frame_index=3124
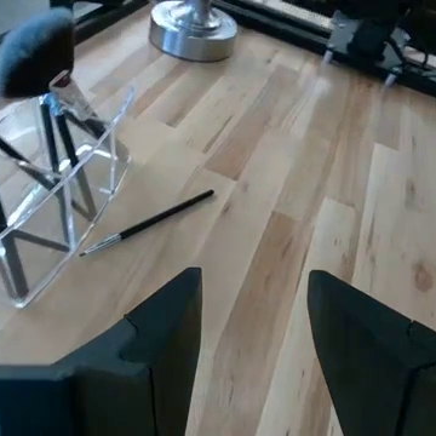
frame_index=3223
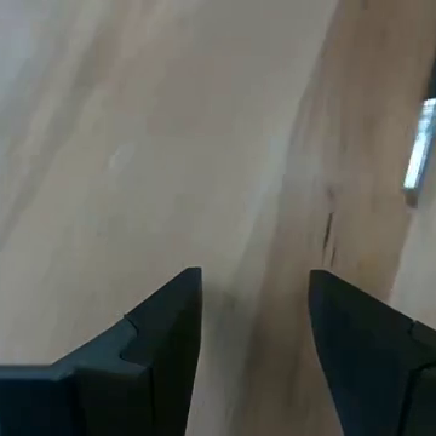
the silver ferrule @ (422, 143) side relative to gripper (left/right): Right.
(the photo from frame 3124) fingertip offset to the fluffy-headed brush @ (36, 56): 0.131 m to the left; 0.070 m up; 0.171 m forward.
